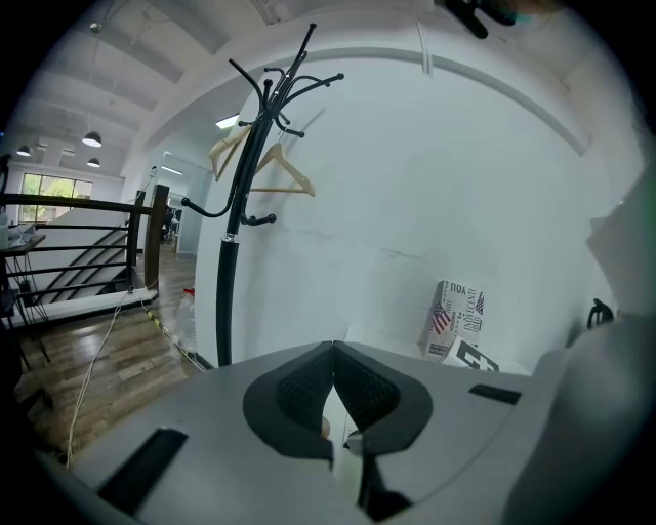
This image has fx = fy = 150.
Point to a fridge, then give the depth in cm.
I can't see the fridge here.
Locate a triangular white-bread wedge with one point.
I can't tell, because I don't see any triangular white-bread wedge.
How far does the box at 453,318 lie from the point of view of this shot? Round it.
38cm
